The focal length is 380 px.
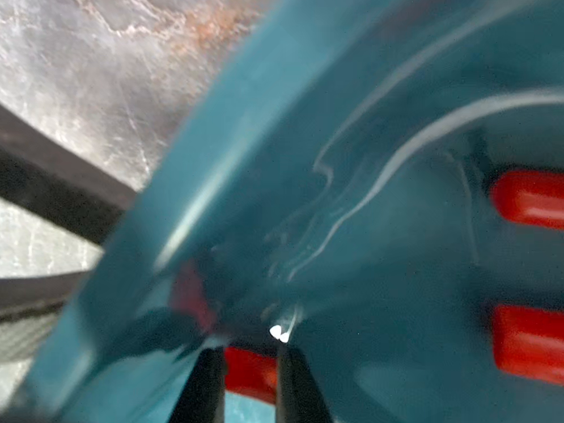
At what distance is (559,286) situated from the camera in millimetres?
86

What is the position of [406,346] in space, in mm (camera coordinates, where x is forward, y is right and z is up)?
(100, 29, -29)

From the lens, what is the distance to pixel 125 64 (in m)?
0.102

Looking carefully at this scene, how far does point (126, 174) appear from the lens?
0.109m

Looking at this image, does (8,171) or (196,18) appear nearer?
(8,171)

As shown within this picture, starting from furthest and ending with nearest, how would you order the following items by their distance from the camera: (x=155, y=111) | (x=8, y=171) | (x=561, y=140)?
1. (x=155, y=111)
2. (x=561, y=140)
3. (x=8, y=171)

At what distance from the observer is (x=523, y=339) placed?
0.084 meters

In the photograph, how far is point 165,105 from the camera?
101 mm

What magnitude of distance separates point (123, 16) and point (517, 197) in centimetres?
10.4

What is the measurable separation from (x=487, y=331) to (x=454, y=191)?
0.030 m

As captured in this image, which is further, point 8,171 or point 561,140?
point 561,140

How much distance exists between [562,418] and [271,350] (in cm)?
6.5

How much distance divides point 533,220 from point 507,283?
0.63 inches

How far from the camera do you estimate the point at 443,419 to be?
102 millimetres

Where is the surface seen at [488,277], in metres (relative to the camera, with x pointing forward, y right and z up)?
(0.090, 0.044, -0.013)

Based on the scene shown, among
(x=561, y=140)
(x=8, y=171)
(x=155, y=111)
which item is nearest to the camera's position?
(x=8, y=171)

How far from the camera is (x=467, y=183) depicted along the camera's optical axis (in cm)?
8.7

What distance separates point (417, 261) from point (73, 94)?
0.106m

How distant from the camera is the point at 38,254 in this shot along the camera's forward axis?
12.8 cm

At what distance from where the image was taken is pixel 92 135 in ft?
0.361

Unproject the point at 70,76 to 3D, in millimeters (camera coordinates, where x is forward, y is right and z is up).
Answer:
(108, -66, 39)
